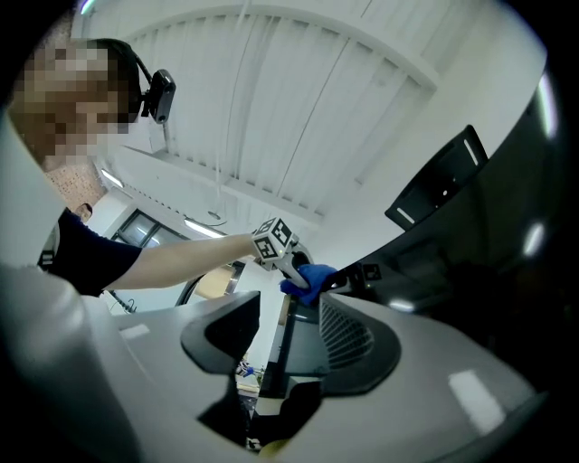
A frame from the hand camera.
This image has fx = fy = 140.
Query: Which is nearer to us in this shot, the cloth @ (312, 277) or the spot at pixel (235, 269)? Answer in JSON.
Result: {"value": "cloth @ (312, 277)"}
Query: Give me the depth of the spot at pixel (198, 206). Use millimetres. Answer in JSON.
Result: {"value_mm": 2221}
Query: Tell me the distance from the camera to the spot at pixel (336, 192). Use millimetres. Answer in JSON.
Result: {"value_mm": 1465}
Query: Where along the depth axis is the spot at pixel (366, 154), counting from the camera? Use millimetres. Answer in JSON.
Result: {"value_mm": 1084}
Query: How far away from the viewer does the spot at pixel (408, 162) sit? Use millimetres. Answer in JSON.
Result: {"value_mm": 697}
Query: Tell me the distance from the camera to the spot at pixel (317, 143). Use millimetres. Answer in JSON.
Result: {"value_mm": 1128}
Query: How much is the distance from the cloth @ (312, 277) to the spot at pixel (319, 141)? Use millimetres. Answer in JSON.
Result: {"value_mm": 1213}
